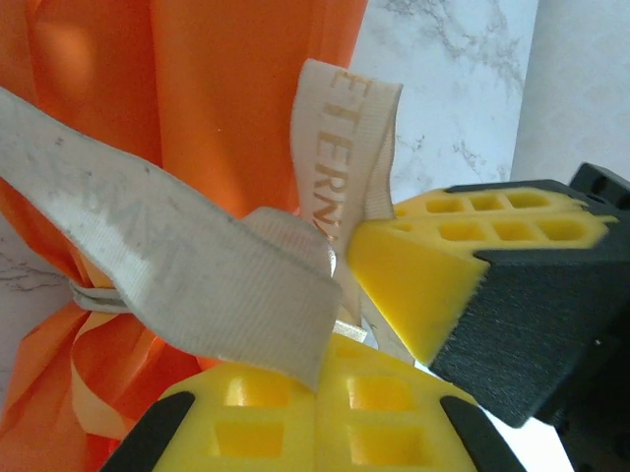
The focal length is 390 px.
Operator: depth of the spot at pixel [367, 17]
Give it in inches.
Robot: That's 9.9 in.
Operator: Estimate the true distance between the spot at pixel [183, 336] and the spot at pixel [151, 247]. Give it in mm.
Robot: Straight line: 16 mm.
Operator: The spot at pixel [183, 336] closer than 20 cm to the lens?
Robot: yep
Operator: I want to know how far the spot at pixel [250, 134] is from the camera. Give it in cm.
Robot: Looks like 10.4 cm.
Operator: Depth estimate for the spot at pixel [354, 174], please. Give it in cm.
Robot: Around 10.1 cm.
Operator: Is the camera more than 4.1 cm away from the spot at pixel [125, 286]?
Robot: yep
